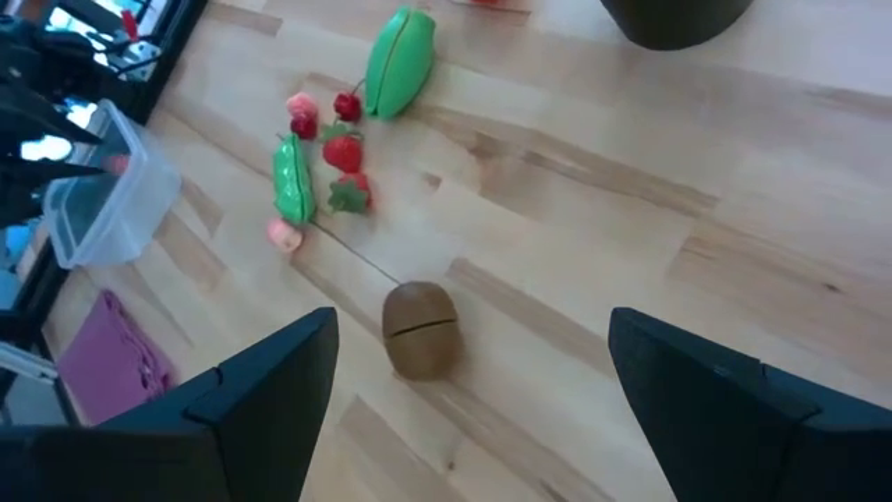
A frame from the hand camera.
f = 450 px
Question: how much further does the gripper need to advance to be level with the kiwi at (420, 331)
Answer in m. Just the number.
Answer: 0.147

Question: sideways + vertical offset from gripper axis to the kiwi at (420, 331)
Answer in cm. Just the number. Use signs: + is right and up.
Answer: (-2.6, -9.0)

